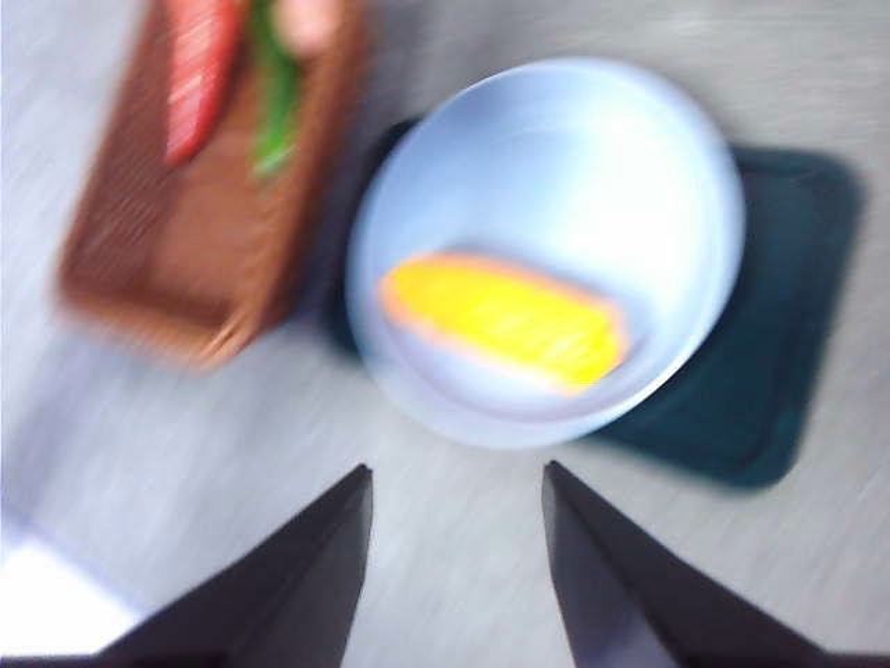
Which edge of the image, right or left, is the gripper closer to than the green pepper seen at (280,70) is? Answer: right
Using clock directions with 12 straight ahead, is the green pepper seen at (280,70) nearer 3 o'clock or 9 o'clock for someone behind the camera facing the same way? Answer: 9 o'clock
If rows were numbered upward starting from the bottom edge, which of the corn or the green pepper seen at (280,70) would be in a lower-numbered row? Answer: the corn
Would someone who claims the brown wicker basket seen at (184,256) lies left of the image centre be mistaken? Answer: no
